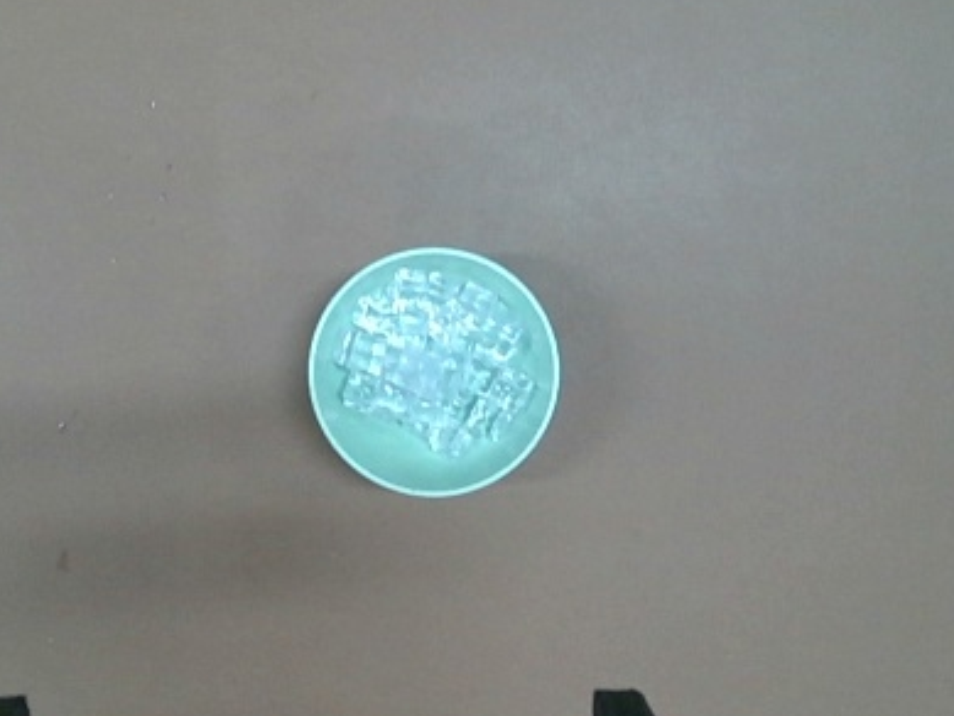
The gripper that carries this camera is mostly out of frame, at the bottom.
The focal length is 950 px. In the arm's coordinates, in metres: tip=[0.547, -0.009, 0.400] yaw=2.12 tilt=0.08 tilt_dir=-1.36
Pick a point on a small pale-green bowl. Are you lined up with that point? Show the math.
Small pale-green bowl: at (383, 452)
Where the gripper would land: (403, 410)
Error right in the image ~ -0.012 m
Error up in the image ~ -0.023 m
Image right, in the arm's axes = (cos(yaw), sin(yaw)) = (cos(2.12), sin(2.12)) = (-0.522, 0.853)
Image up, in the arm's axes = (-sin(yaw), cos(yaw)) = (-0.853, -0.522)
Move = error right * image right + error up * image up = -0.012 * (-0.522, 0.853) + (-0.023) * (-0.853, -0.522) = (0.026, 0.002) m
Goal = tip + move = (0.547, -0.009) + (0.026, 0.002) = (0.573, -0.007) m
Length of the move = sqrt(0.026**2 + 0.002**2) = 0.026 m
Lined up (within 0.02 m)? 0.026 >= 0.02, so no
